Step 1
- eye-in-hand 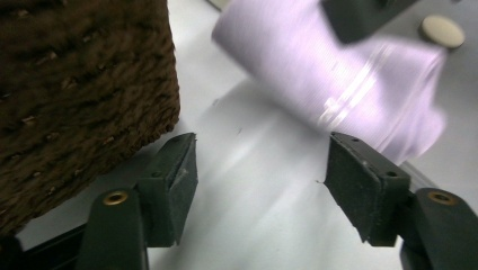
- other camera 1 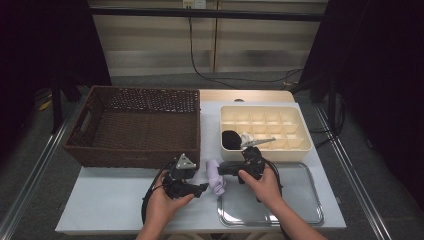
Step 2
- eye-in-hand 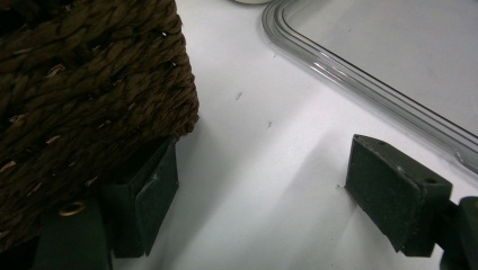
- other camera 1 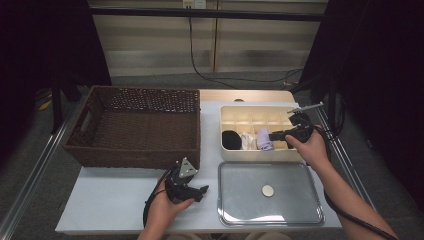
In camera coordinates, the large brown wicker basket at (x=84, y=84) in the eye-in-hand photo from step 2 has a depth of six centimetres.
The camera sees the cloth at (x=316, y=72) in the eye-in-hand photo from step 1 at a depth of ten centimetres.
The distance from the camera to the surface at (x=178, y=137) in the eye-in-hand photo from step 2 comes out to eleven centimetres.
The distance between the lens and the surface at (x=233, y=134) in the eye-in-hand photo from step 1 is thirteen centimetres.
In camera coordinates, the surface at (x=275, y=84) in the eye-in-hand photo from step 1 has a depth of eleven centimetres.
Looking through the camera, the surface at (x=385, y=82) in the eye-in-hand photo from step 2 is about thirteen centimetres away.
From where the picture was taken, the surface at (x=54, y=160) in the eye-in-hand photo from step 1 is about eight centimetres away.
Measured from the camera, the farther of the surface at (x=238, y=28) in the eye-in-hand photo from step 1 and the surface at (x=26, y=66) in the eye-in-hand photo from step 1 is the surface at (x=238, y=28) in the eye-in-hand photo from step 1.
